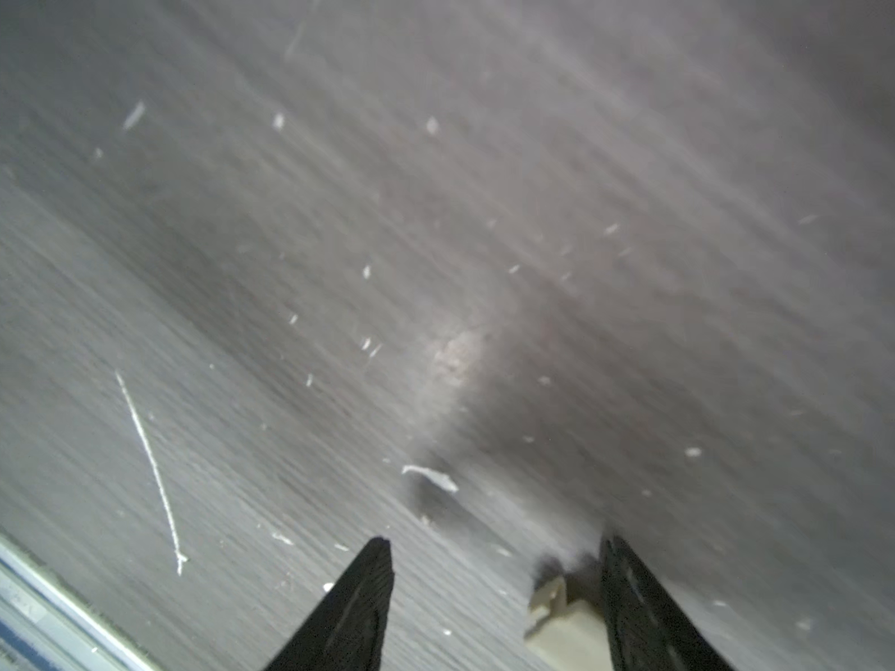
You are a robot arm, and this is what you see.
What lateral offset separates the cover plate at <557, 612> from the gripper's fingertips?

1.7cm to the right

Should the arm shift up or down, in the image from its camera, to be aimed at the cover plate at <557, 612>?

down

